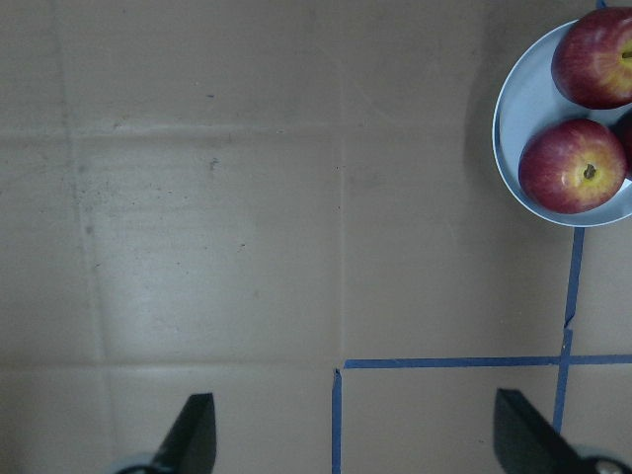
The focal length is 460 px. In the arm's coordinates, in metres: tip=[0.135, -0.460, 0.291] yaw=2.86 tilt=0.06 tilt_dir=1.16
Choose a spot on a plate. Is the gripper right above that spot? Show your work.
Plate: at (529, 104)
Where the gripper would land: (333, 251)
Offset right in the image ~ 0.179 m
Offset up in the image ~ 0.135 m
Image right, in the arm's axes = (cos(yaw), sin(yaw)) = (cos(2.86), sin(2.86)) = (-0.961, 0.278)
Image up, in the arm's axes = (-sin(yaw), cos(yaw)) = (-0.278, -0.961)
Move = offset right * image right + offset up * image up = 0.179 * (-0.961, 0.278) + 0.135 * (-0.278, -0.961) = (-0.210, -0.080) m
Goal = tip + move = (0.135, -0.460) + (-0.210, -0.080) = (-0.075, -0.540) m
Distance to move = sqrt((-0.210)**2 + (-0.080)**2) = 0.225 m
Lined up (within 0.02 m)? 0.225 >= 0.02, so no
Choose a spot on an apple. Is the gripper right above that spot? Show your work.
Apple: at (574, 163)
Where the gripper would land: (333, 251)
Offset right in the image ~ 0.190 m
Offset up in the image ~ 0.082 m
Image right, in the arm's axes = (cos(yaw), sin(yaw)) = (cos(2.86), sin(2.86)) = (-0.961, 0.278)
Image up, in the arm's axes = (-sin(yaw), cos(yaw)) = (-0.278, -0.961)
Move = offset right * image right + offset up * image up = 0.190 * (-0.961, 0.278) + 0.082 * (-0.278, -0.961) = (-0.205, -0.026) m
Goal = tip + move = (0.135, -0.460) + (-0.205, -0.026) = (-0.070, -0.486) m
Distance to move = sqrt((-0.205)**2 + (-0.026)**2) = 0.207 m
Lined up (within 0.02 m)? 0.207 >= 0.02, so no
